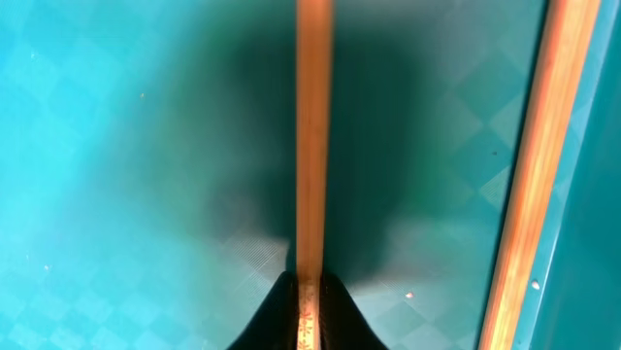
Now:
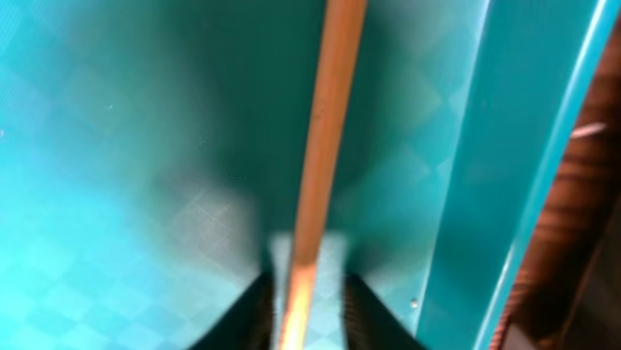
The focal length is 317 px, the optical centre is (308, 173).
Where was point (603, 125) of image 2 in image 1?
out of view
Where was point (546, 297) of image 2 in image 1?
out of view
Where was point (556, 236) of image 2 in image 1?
out of view
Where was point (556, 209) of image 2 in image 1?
out of view
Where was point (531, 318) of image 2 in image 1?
out of view
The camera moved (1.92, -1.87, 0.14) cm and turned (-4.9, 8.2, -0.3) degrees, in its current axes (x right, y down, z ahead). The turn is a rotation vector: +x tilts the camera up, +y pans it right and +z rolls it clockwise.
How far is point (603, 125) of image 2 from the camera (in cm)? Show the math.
In image 1: out of view, so can't triangulate
Estimated depth ≈ 7.5 cm
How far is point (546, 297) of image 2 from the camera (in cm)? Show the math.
In image 1: out of view, so can't triangulate
Estimated depth ≈ 9.8 cm
